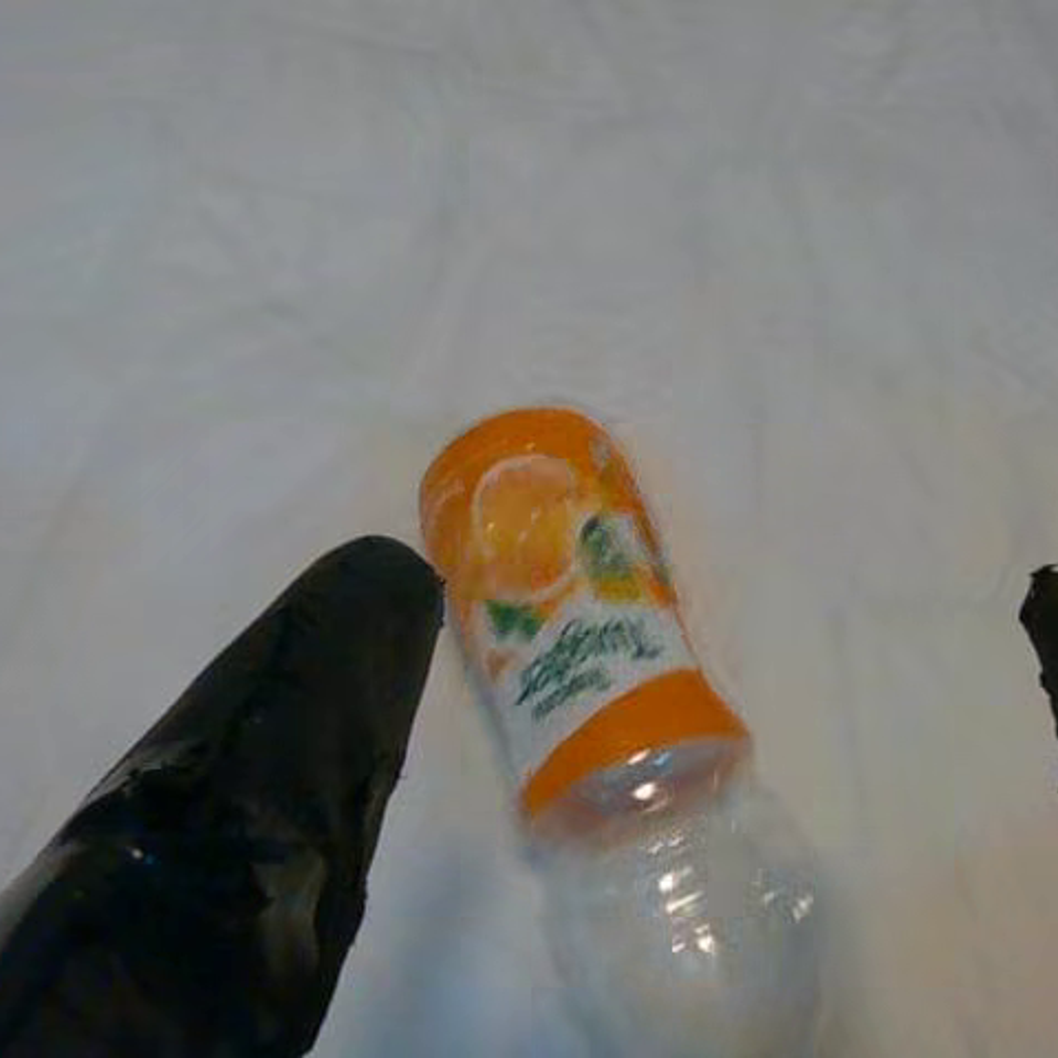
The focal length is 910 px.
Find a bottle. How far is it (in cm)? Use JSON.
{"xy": [684, 915], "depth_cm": 18.1}
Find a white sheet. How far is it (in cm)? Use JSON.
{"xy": [940, 296], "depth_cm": 38.0}
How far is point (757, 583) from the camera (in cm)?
27.2
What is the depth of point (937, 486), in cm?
31.3
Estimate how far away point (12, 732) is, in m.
0.206
